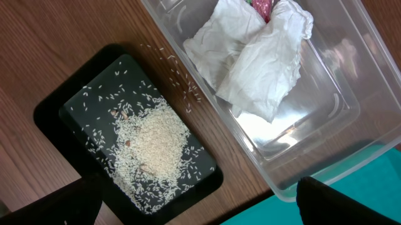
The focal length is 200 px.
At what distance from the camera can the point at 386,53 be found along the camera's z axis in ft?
0.706

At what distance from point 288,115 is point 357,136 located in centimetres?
12.0

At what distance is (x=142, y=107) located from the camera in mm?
338

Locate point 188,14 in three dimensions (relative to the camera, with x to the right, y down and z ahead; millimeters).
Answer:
(-19, -151, 312)

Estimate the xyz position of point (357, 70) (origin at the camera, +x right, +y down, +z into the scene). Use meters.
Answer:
(0.210, -0.057, 0.272)

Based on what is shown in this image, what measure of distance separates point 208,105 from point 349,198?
0.272 meters

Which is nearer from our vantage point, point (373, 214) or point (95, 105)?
point (373, 214)

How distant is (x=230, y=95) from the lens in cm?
27.5

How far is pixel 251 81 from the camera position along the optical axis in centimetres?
27.0

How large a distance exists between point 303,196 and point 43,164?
43.3 cm

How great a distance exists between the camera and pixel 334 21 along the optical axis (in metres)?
0.256

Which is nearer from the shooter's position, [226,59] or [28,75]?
[226,59]

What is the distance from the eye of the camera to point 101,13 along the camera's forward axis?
32.0cm

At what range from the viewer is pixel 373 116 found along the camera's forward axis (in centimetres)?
32.6

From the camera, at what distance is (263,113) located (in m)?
0.285

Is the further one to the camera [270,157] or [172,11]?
[270,157]

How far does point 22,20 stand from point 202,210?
1.440 feet
